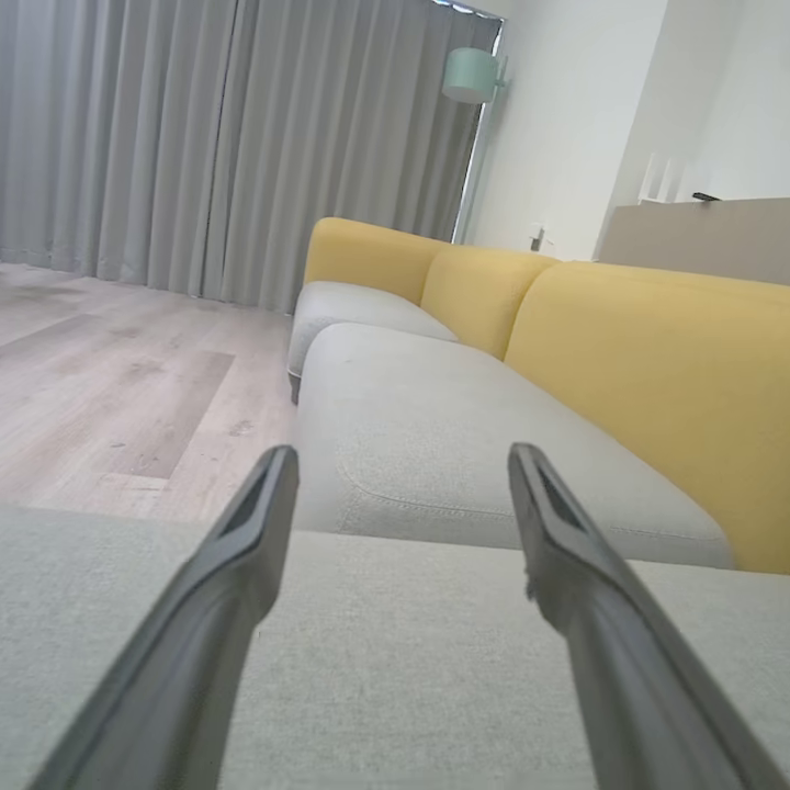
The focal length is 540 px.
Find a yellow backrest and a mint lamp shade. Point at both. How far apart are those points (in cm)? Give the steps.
Yellow backrest: at (740, 396), depth ≈ 79.5 cm
Mint lamp shade: at (472, 70), depth ≈ 280.6 cm
Difference in the image plane ≈ 182.0 cm
Depth difference = 280.6 - 79.5 = 201.1 cm
Straight-line distance = √(difference in the image plane² + depth difference²) = √(182.0² + 201.1²) = 271.2 cm
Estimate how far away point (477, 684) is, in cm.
28.3
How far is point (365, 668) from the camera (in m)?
0.28
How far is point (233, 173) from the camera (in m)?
3.26
